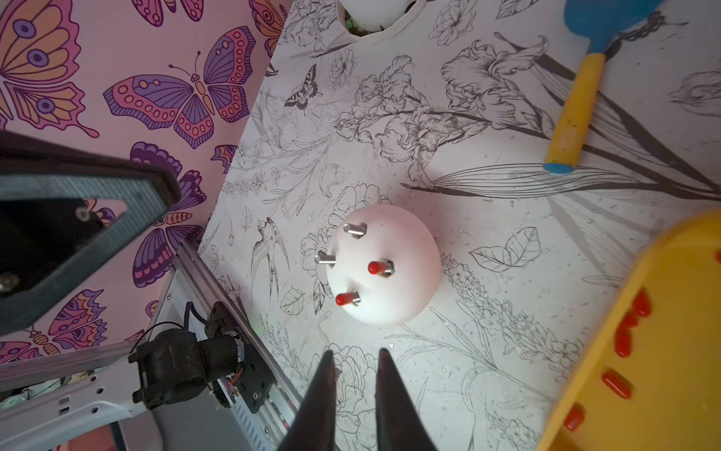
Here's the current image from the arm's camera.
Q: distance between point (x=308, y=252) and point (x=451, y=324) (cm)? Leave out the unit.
22.8

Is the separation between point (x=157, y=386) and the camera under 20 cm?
no

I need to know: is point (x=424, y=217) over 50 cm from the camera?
no

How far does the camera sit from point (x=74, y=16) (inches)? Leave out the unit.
14.5

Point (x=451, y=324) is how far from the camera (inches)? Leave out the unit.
11.2

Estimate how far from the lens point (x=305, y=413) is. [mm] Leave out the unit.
66

